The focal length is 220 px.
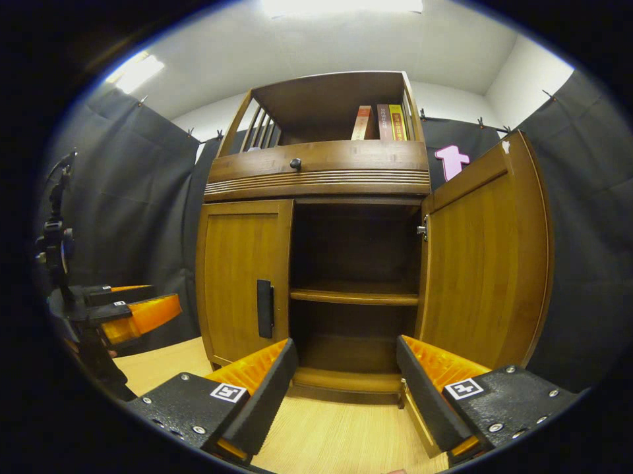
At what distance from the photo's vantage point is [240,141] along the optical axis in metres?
1.134

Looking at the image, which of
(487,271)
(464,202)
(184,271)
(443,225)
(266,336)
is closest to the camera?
(487,271)

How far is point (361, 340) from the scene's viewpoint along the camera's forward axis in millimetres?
723

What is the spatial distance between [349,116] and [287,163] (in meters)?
0.575

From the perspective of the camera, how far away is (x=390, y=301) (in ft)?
1.285

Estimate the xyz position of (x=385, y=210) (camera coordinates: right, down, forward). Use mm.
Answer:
(171, -75, 502)

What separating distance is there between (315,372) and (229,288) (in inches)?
14.58

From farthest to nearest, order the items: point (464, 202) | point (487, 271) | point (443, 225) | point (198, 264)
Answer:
point (198, 264), point (443, 225), point (464, 202), point (487, 271)

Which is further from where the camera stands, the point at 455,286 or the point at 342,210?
the point at 342,210

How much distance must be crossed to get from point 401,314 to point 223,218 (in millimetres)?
711

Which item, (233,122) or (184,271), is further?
(184,271)

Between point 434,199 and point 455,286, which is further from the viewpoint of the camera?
point 434,199

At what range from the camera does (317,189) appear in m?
0.451

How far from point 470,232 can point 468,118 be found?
1.744 m

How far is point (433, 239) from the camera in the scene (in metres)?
0.341

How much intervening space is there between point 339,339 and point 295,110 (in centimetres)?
113.2

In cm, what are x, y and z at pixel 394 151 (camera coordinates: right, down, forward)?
(17.1, -22.1, 41.5)

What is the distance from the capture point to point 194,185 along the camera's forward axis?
118.9cm

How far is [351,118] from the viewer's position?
820mm

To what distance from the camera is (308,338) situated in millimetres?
761

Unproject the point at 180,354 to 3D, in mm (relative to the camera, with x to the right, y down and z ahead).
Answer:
(-588, 540, 604)

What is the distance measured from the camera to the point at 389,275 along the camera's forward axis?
74.3cm

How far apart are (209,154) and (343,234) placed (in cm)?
113.2
